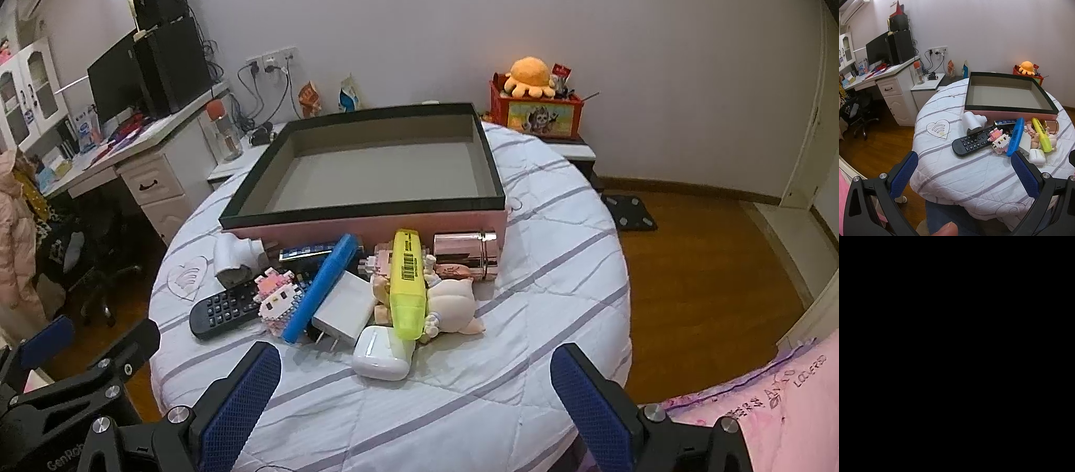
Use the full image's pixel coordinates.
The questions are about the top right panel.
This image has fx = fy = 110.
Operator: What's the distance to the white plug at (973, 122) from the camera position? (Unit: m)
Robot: I'd estimate 0.241 m.
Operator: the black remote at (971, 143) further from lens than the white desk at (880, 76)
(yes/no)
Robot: No.
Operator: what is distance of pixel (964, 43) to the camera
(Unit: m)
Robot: Its depth is about 1.053 m.
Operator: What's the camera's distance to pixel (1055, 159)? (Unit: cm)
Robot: 17.9 cm, roughly.
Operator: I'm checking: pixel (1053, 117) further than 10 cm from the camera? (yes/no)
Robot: Yes.
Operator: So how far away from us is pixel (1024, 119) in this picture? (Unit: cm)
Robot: Close to 26.4 cm.
